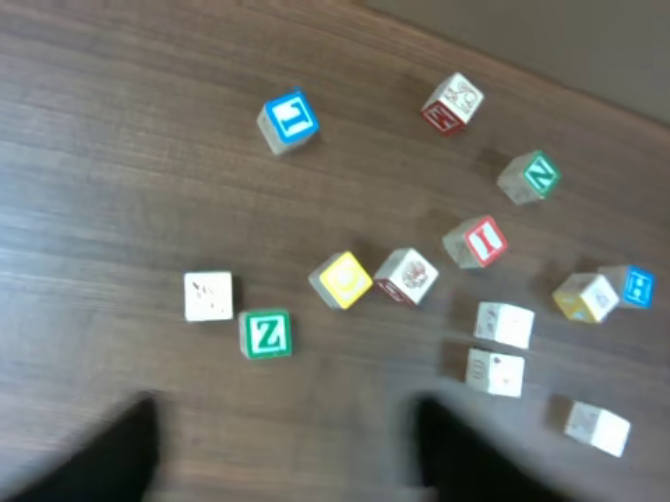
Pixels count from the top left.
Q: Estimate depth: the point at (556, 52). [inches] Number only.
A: 15.6
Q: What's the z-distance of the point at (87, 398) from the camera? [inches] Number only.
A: 11.2
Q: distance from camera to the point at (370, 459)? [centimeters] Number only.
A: 34.7
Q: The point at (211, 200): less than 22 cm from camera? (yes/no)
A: No
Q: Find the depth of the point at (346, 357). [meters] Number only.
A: 0.346
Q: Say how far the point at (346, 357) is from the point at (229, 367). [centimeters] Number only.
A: 8.9
